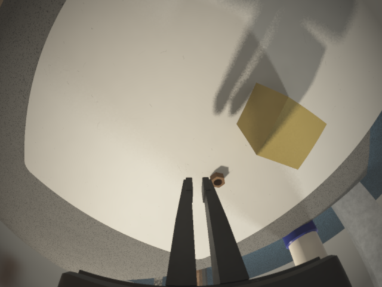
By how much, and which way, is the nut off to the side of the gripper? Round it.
1 inch to the right, more or less.

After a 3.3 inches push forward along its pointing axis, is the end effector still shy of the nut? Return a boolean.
False

